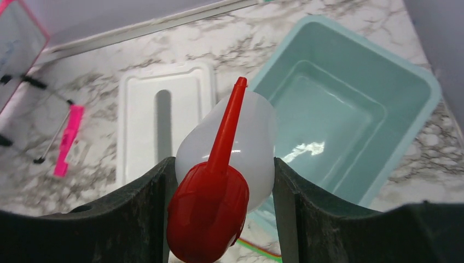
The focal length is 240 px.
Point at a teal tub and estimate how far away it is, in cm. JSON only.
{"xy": [416, 109], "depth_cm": 31.3}
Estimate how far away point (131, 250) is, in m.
0.082
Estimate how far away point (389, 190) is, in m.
0.417
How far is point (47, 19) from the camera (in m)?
0.506
